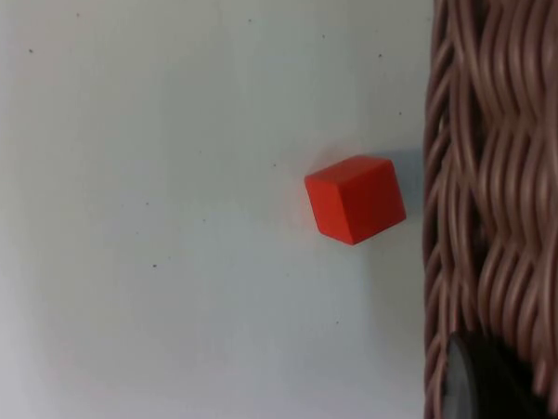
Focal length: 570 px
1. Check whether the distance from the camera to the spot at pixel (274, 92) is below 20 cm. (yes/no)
no
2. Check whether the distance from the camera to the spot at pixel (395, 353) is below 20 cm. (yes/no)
no
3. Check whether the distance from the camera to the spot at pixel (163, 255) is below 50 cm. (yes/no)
yes
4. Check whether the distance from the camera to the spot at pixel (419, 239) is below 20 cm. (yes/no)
no
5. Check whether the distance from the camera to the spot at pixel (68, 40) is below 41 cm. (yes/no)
yes
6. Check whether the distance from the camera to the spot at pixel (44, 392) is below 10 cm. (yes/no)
no
